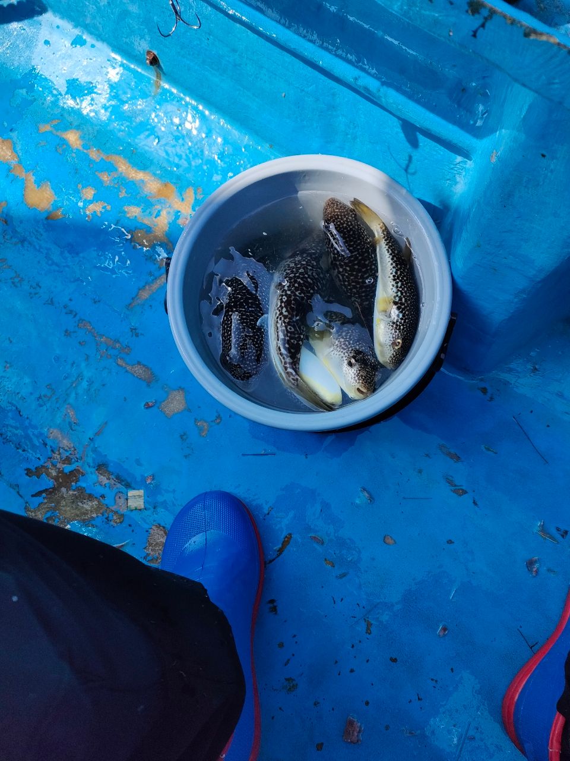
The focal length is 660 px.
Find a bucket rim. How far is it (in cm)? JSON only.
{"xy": [344, 412], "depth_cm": 63.9}
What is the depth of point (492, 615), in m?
0.750
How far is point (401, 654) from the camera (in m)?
0.752
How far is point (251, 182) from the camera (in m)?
0.710
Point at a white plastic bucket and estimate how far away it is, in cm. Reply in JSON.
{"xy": [272, 192], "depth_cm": 74.7}
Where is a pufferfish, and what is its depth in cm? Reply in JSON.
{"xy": [391, 292], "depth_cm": 72.0}
